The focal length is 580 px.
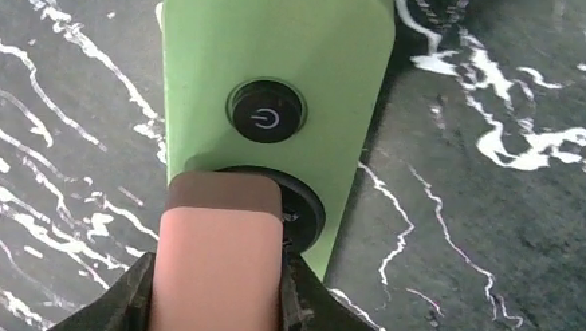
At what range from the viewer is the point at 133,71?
0.177 metres

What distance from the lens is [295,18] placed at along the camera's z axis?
0.110 m

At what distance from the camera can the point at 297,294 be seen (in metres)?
0.109

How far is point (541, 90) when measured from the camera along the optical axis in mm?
141

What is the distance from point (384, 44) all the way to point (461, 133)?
0.171ft

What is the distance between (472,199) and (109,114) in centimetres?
11.8

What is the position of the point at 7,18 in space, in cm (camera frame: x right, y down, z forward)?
(-9.1, -4.7, 18.0)

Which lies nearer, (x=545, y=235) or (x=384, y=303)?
(x=545, y=235)

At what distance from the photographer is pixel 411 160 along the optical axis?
0.166m

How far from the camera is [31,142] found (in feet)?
0.715

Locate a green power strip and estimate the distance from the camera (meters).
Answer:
(278, 22), 0.111 meters

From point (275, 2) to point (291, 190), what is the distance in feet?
0.153

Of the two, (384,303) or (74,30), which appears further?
(384,303)

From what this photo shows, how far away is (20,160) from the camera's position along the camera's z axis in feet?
0.747

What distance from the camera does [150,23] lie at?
0.164 metres

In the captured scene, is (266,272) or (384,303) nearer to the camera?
(266,272)

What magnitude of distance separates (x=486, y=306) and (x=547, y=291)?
21 mm

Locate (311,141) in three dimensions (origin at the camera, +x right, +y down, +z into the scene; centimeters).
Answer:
(0.4, -0.5, 13.0)
